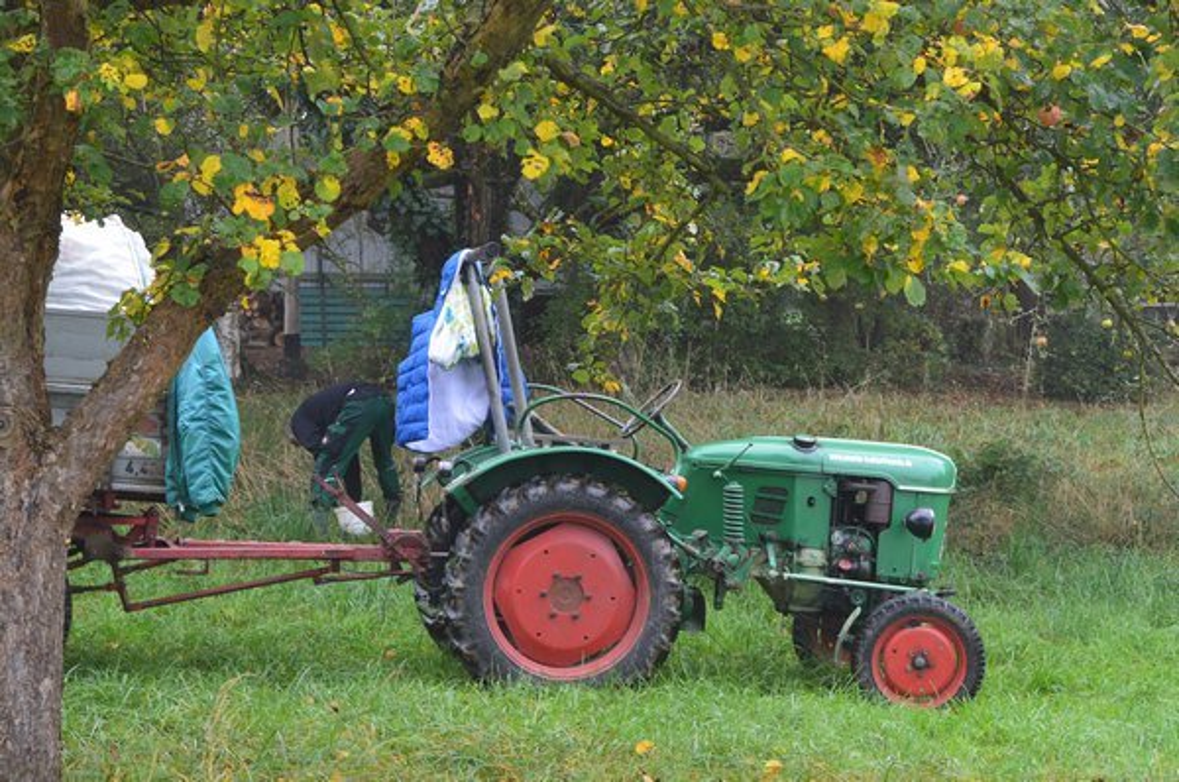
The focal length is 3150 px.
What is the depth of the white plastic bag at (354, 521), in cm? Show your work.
Endpoints: (333, 512), (373, 512)
Physical span ~ 25.9 cm
Apparent span = 373 - 333 = 40 px
Distance = focal length * physical span / apparent span = 3150 * 25.9 / 40 = 2039.6 cm
